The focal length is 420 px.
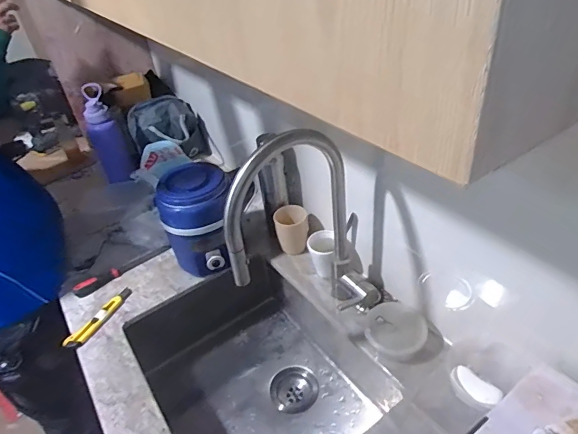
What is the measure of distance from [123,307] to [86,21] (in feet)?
3.14

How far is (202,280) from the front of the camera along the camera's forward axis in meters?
1.02

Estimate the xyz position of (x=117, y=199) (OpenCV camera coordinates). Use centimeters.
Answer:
(-48.6, -5.0, 119.3)

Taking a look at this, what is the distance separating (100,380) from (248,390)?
0.36m

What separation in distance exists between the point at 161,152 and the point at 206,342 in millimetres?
564

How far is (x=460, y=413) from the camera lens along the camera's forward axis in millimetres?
641

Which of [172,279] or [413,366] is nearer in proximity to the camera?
[413,366]

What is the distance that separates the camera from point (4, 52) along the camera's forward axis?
3.999ft

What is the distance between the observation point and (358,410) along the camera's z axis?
3.107 feet

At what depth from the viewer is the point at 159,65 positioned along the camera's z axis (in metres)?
1.60

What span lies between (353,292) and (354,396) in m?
0.28

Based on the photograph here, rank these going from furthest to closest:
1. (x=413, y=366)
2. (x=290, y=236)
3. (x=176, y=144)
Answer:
(x=176, y=144), (x=290, y=236), (x=413, y=366)

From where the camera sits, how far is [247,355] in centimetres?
110.8

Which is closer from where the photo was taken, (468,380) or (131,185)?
(468,380)

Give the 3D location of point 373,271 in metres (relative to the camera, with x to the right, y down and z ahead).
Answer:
(0.171, 0.111, 0.854)

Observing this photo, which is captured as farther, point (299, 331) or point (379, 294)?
point (299, 331)

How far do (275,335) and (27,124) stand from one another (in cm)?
121.3

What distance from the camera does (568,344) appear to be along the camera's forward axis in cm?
61.4

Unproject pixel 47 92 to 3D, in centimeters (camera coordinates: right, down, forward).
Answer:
(-85.9, -44.2, 149.6)

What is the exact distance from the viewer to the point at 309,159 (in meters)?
0.98

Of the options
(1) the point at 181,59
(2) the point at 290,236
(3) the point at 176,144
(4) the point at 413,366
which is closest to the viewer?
(4) the point at 413,366

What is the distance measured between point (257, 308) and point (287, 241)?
0.28 meters

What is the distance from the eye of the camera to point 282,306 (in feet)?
3.87
